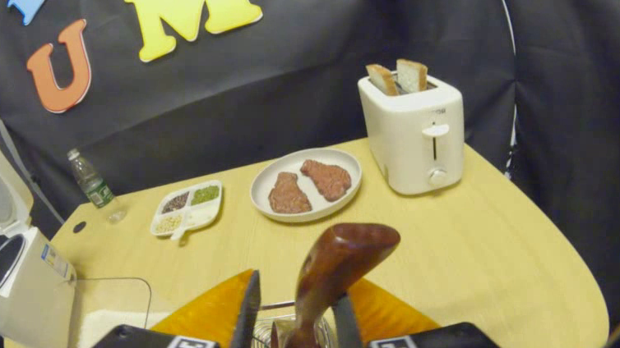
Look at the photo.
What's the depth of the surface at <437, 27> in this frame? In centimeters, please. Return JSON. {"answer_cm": 54.6}
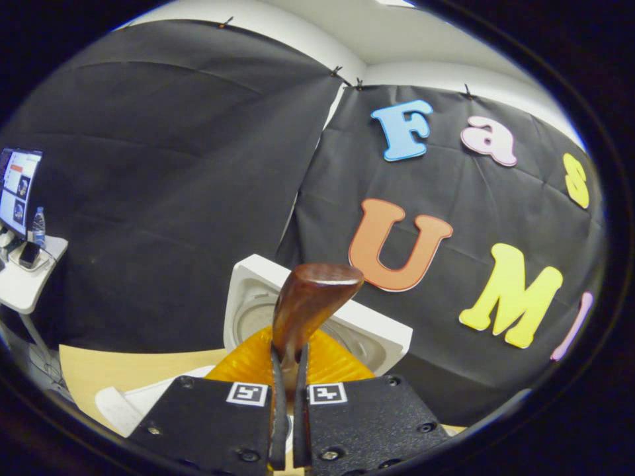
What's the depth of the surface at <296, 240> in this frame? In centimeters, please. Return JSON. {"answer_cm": 79.8}
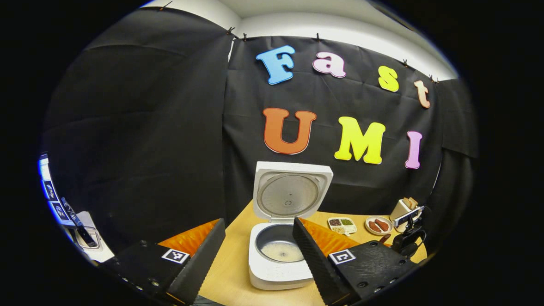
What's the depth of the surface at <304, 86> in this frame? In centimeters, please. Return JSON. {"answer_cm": 81.4}
